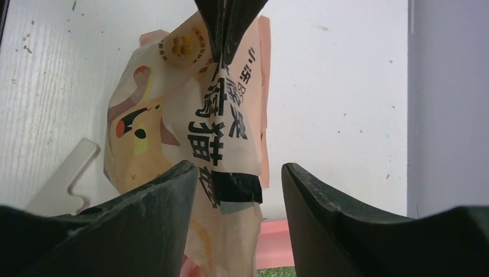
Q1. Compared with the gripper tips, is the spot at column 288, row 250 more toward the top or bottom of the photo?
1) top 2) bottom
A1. 2

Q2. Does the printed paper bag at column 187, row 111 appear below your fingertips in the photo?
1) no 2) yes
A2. 1

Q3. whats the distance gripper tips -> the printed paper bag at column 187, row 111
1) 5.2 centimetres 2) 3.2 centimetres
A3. 1

